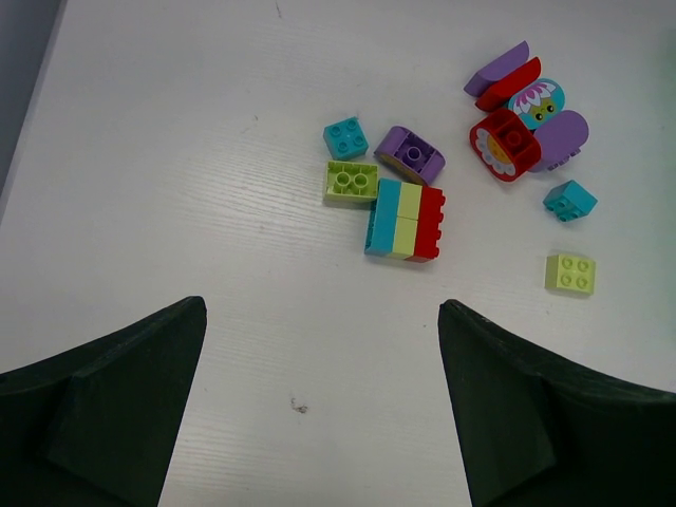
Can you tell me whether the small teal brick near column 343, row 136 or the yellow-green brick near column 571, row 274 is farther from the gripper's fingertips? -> The yellow-green brick.
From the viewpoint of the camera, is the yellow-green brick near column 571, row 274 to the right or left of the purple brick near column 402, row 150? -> Right.
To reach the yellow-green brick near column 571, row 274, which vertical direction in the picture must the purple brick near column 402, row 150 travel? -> Down.
